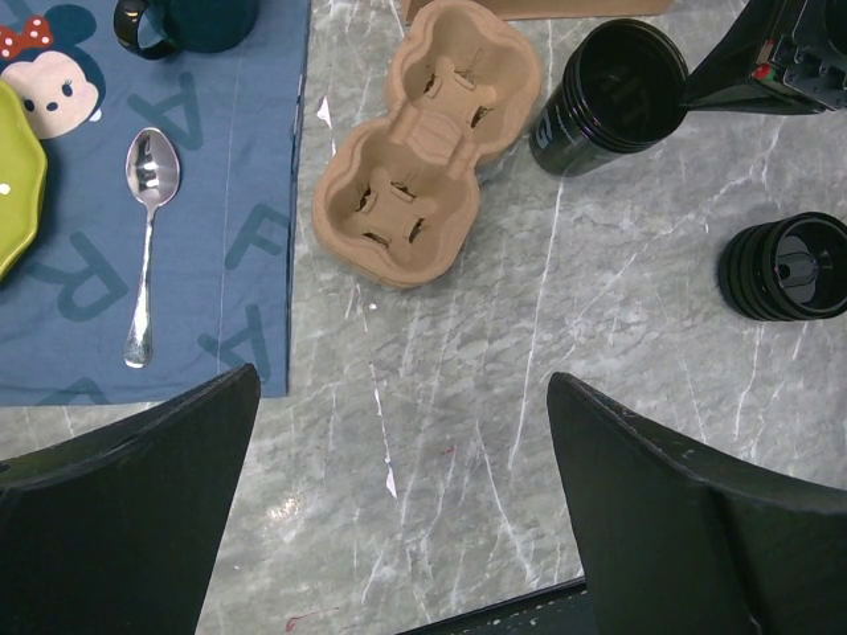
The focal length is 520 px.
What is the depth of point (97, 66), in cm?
37.6
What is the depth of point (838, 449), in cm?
50.7
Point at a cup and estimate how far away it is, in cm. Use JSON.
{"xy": [613, 106], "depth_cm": 40.3}
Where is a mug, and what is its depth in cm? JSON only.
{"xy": [189, 25], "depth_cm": 36.4}
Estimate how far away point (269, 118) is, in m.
0.402
